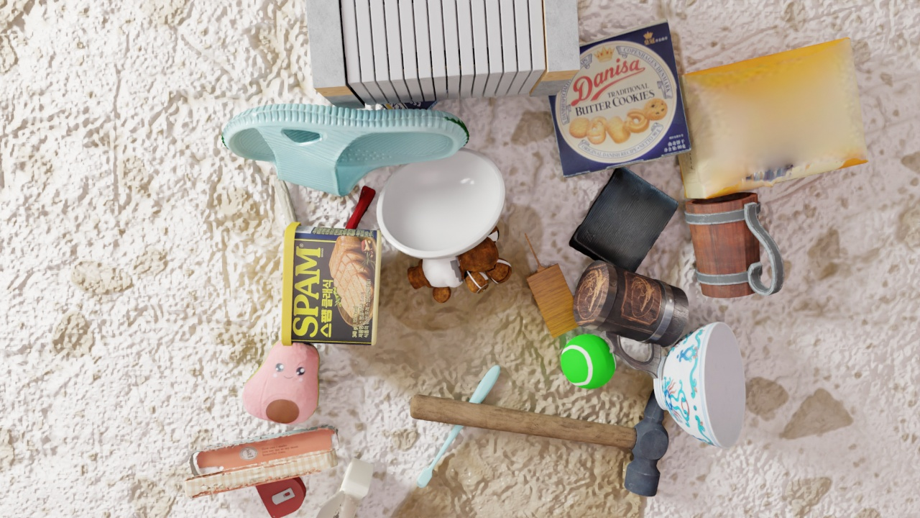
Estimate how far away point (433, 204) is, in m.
0.735
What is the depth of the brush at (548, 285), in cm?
80.4
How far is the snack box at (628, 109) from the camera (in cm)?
74.7
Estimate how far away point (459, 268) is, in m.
0.746
